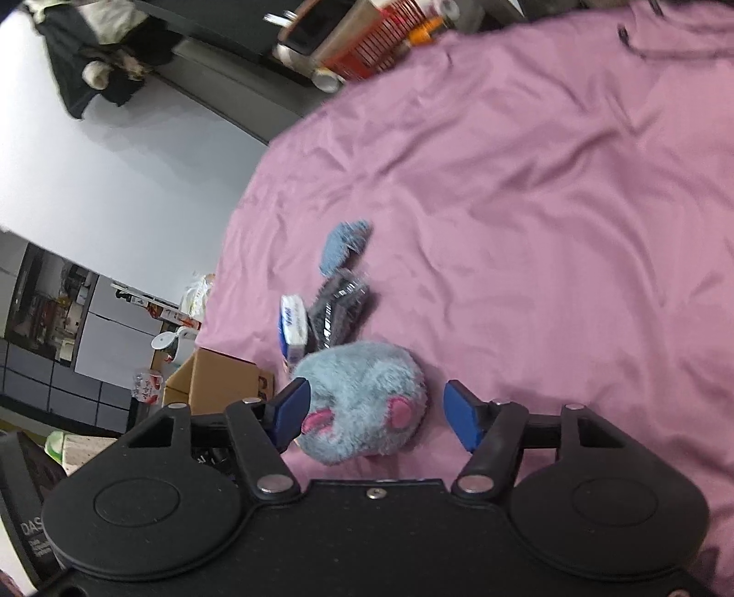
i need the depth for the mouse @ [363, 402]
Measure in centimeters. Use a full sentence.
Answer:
The mouse @ [363, 402] lies at roughly 18.7 centimetres from the camera.
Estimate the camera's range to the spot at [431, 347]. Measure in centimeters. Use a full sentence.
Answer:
The camera's distance to the spot at [431, 347] comes out to 23.3 centimetres.
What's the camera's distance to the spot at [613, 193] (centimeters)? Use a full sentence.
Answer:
Seen from the camera, the spot at [613, 193] lies at a depth of 17.3 centimetres.
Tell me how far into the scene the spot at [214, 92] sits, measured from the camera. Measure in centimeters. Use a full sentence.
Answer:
In camera coordinates, the spot at [214, 92] has a depth of 121.9 centimetres.
